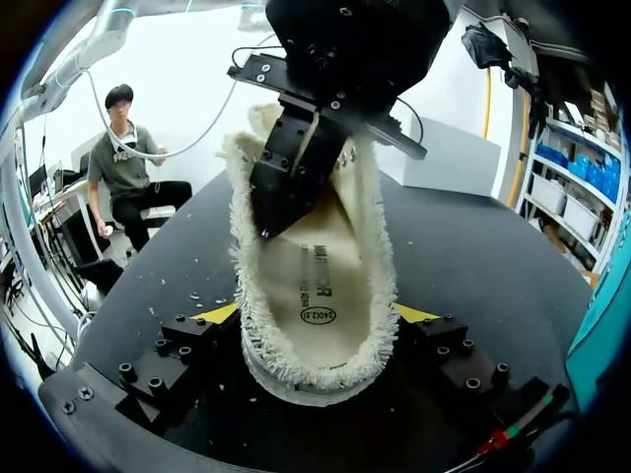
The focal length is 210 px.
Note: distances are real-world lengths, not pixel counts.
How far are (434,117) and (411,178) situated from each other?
1465 millimetres

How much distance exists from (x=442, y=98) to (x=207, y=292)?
6.294 feet

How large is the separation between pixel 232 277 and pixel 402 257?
0.147 meters

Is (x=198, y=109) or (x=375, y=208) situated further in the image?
(x=198, y=109)

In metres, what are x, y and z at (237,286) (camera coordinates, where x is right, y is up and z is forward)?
(-0.058, -0.038, 0.140)

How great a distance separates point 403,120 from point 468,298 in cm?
33.7

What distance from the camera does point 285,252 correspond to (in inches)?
5.38

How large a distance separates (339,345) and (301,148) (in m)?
0.110

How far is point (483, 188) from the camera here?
386 millimetres

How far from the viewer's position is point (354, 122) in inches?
4.12

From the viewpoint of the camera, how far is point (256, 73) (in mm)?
91

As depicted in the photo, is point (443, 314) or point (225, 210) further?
point (225, 210)

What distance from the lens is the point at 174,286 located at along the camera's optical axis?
0.432 ft

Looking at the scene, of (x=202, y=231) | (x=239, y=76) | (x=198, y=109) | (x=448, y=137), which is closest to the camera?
(x=239, y=76)

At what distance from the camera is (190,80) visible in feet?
3.303

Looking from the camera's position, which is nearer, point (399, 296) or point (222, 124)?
point (399, 296)

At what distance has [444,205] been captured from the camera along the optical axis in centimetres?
30.4

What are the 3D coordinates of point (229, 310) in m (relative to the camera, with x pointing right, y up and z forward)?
(-0.045, -0.040, 0.096)

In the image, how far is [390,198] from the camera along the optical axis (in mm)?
310

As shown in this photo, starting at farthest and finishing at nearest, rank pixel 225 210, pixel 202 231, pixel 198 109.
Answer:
pixel 198 109 → pixel 225 210 → pixel 202 231

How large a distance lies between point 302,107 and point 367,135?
4.1cm

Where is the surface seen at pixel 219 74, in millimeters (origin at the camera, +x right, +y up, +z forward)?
(-695, 1141, 1040)

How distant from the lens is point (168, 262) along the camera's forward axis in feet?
0.507
